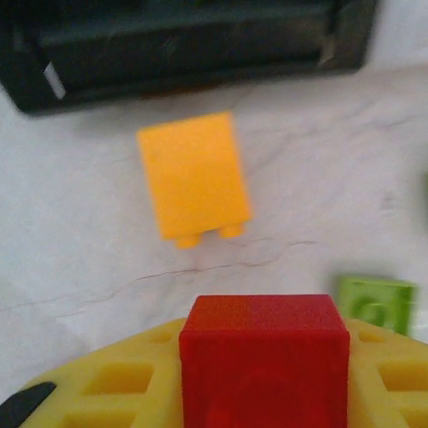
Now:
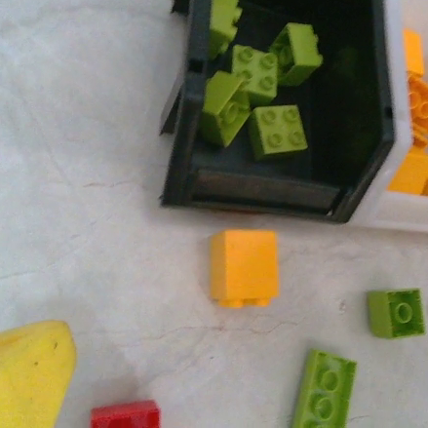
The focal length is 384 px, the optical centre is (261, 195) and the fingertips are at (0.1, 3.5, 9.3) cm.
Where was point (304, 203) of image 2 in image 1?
[273, 49]
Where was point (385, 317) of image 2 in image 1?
out of view
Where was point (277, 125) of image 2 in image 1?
out of view
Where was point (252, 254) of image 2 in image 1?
[191, 163]
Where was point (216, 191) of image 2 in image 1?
[101, 71]
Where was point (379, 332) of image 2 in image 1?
out of view
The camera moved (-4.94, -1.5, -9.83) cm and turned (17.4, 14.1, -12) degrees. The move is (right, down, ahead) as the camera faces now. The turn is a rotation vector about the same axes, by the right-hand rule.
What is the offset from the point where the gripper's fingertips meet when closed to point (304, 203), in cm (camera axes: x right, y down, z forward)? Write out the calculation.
Match in image 1: (273, 49)
Lens distortion: small
Without the rotation = (273, 49) rotated by (-17.4, -14.1, 12) degrees = (197, 166)
Parallax in x = 197 - 304 = -107 px
Pixels from centre = 197 - 261 = -64 px
Depth = (focal length * move right - pixels from centre * move ahead) / parallax = (384 * (-4.94) - (-64) * (-9.83)) / (-107) = (-1896.96 - 629.12) / (-107) = -2526.08 / (-107) = 23.6 cm
Right of the camera = (x - centre x) * depth / focal length = (304 - 261) * 23.6 / 384 = 2.6 cm
Down from the camera = (y - centre y) * depth / focal length = (203 - 195) * 23.6 / 384 = 0.5 cm
From the fingertips = (right, down, depth) - fingertips = (2.6, 0.5, 23.6) - (0.1, 3.5, 9.3) = (2.5, -3.0, 14.3) cm
Between the fingers? no
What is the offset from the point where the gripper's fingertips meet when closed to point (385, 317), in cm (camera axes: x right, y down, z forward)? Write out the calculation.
Match in image 1: out of view, so can't triangulate
Estimated depth: about 25.6 cm
Right of the camera = (x - centre x) * depth / focal length = (385 - 261) * 25.6 / 384 = 8.3 cm
Down from the camera = (y - centre y) * depth / focal length = (317 - 195) * 25.6 / 384 = 8.1 cm
From the fingertips = (right, down, depth) - fingertips = (8.3, 8.1, 25.6) - (0.1, 3.5, 9.3) = (8.2, 4.6, 16.3) cm
Between the fingers? no
